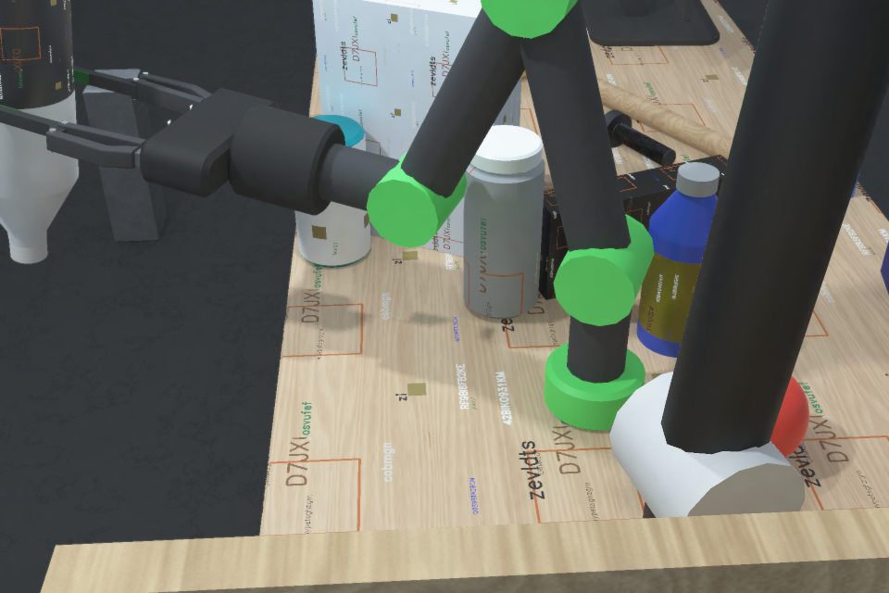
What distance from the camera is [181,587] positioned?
309mm

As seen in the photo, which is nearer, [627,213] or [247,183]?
[247,183]

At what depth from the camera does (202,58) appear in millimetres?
3099

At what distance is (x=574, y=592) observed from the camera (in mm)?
318

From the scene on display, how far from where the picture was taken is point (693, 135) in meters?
1.119

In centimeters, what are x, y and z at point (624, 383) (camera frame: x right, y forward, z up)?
(12.9, 75.7, -6.2)

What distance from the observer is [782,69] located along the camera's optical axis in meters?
0.386

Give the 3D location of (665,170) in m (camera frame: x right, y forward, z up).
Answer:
(0.191, 0.914, 0.109)

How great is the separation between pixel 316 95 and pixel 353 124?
363 millimetres

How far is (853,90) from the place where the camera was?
0.379 m

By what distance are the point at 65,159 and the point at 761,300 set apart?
2.020 ft

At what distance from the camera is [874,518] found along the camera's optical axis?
32.9cm

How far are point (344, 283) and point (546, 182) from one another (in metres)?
0.235

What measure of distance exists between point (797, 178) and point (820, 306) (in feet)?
1.739

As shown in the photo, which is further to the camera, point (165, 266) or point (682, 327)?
point (165, 266)

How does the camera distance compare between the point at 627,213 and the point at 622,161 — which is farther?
the point at 622,161

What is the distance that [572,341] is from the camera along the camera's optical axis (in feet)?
2.467
